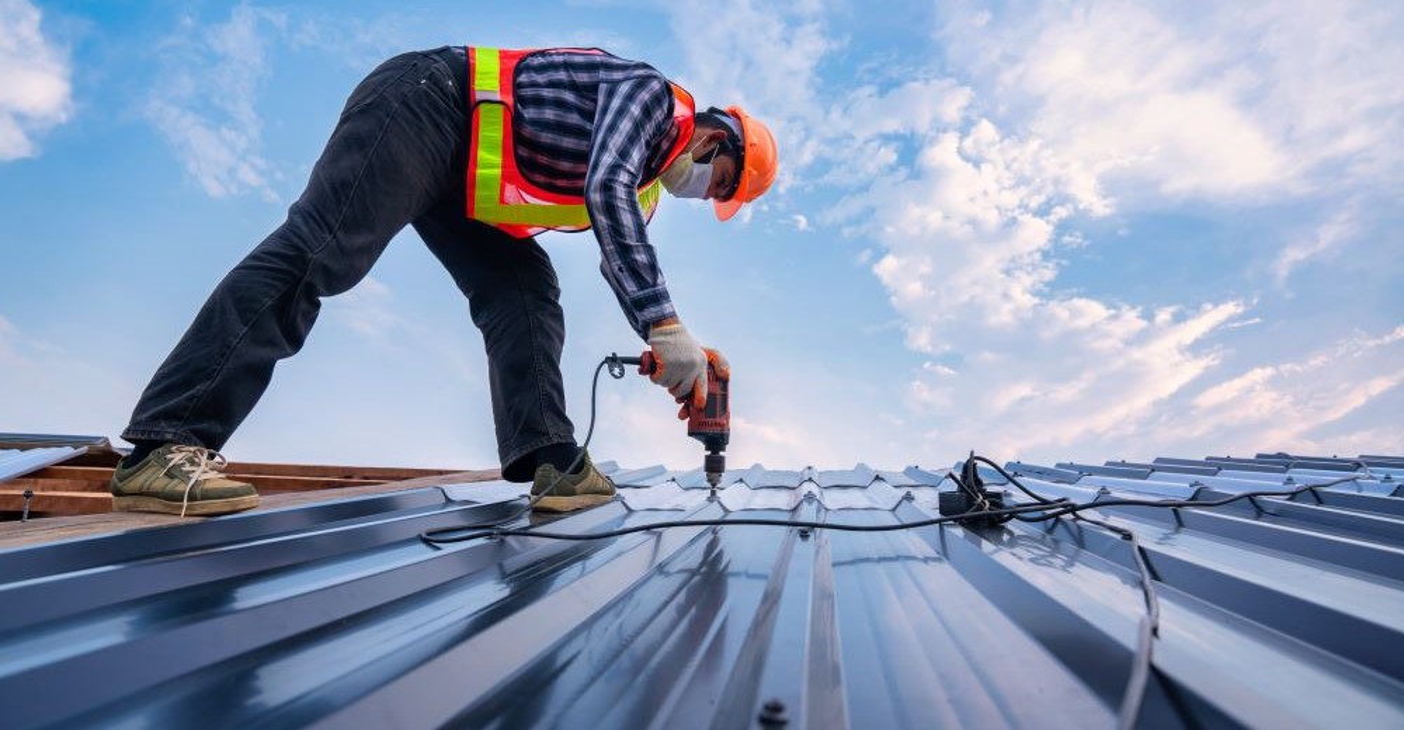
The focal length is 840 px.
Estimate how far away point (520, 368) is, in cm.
175.5
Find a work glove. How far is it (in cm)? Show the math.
Location: (683, 364)
Edge pixels: (659, 326), (705, 405)
Size in the image = √((705 − 659)² + (405 − 326)²) = 91 px
Real size ≈ 17.7 cm
Depth = focal length × real size / size in the image = 840 × 17.7 / 91 = 163.4 cm
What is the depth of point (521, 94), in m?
1.615
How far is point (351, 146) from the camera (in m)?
1.467
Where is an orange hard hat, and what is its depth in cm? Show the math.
Location: (750, 164)
Edge pixels: (729, 218), (758, 121)
Size in the image = √((758 − 729)² + (218 − 121)²) = 101 px
Real size ≈ 23.9 cm
Depth = focal length × real size / size in the image = 840 × 23.9 / 101 = 198.8 cm
